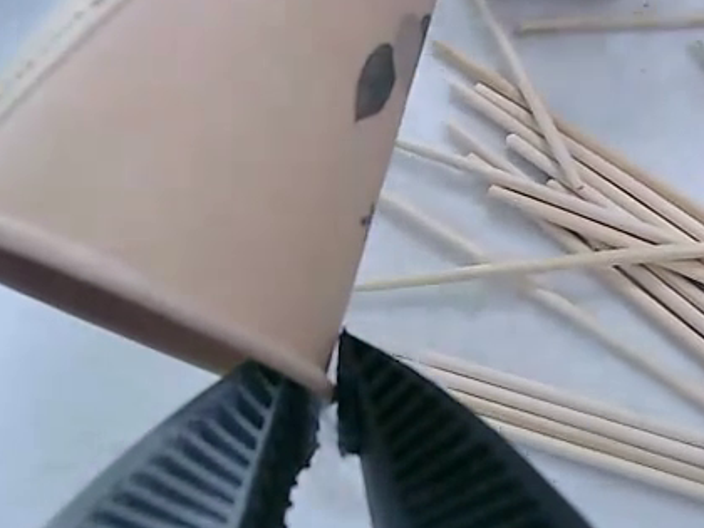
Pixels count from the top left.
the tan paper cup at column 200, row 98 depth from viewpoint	13.6 cm
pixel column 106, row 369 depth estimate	33.4 cm
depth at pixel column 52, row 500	32.6 cm
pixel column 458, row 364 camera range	28.2 cm
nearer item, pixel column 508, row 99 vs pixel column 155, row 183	pixel column 155, row 183
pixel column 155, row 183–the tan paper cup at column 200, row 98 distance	1.8 cm
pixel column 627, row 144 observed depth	28.4 cm
